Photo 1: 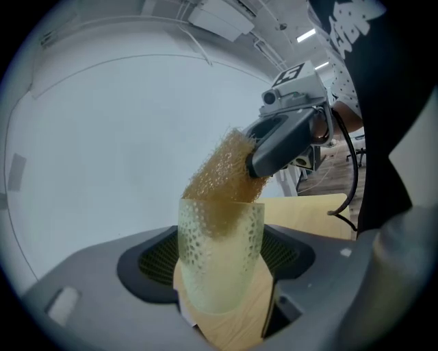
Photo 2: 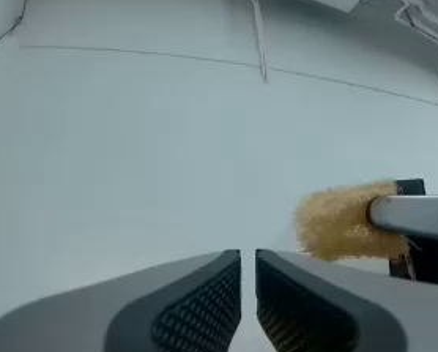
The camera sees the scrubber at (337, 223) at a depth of eighteen centimetres.
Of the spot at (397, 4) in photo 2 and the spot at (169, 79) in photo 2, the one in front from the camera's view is the spot at (169, 79) in photo 2.
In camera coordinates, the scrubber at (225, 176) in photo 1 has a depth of eight centimetres.
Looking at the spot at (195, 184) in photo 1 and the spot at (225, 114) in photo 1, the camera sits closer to the spot at (195, 184) in photo 1.
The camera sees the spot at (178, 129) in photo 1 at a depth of fifty-seven centimetres.
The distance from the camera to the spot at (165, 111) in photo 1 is fifty-three centimetres.
